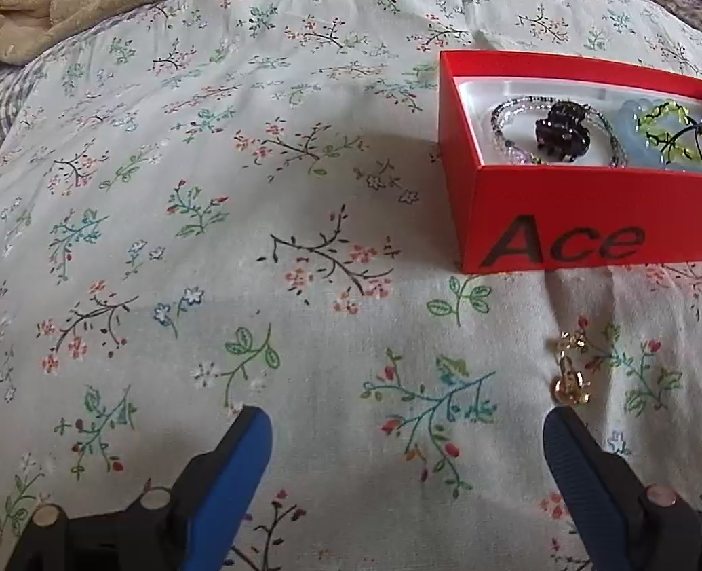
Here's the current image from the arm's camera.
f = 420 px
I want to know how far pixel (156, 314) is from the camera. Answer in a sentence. The depth is 16.1 cm.
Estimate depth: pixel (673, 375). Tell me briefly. About 12.2 cm.
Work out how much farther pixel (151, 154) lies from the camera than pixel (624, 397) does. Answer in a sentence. It's 10.9 cm deeper.
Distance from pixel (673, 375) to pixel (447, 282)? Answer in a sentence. They're about 10.0 cm apart.
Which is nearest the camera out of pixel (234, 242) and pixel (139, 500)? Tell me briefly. Closer: pixel (139, 500)
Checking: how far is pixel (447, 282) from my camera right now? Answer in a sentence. The camera is 16.2 cm from pixel (447, 282).
